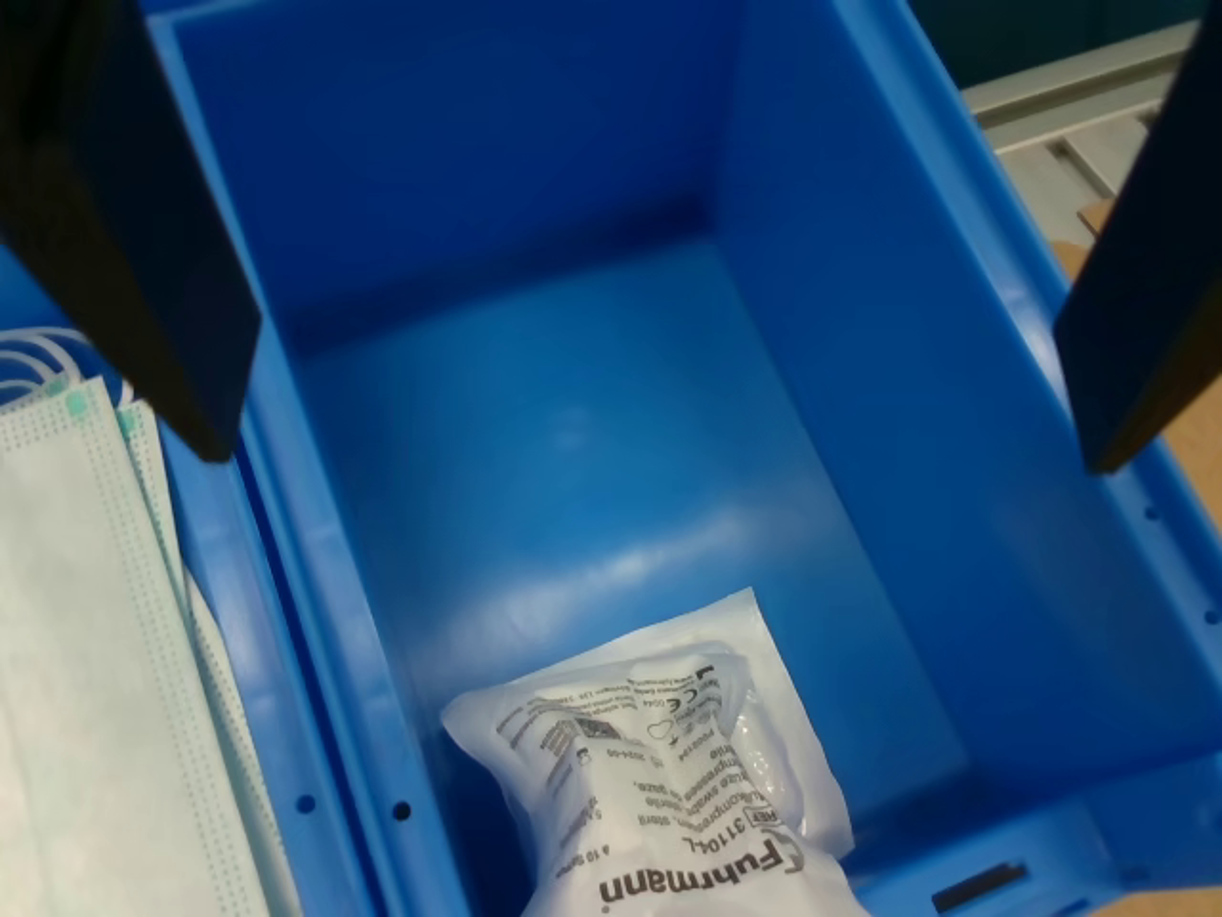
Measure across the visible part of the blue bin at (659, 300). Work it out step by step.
True size ≈ 17.5 cm
Edge pixels: (172, 458), (1165, 458)
Size in the image = 1165 − 172 = 993 px
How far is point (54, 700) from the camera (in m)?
0.284
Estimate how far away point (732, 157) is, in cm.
33.5
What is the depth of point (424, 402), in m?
0.339
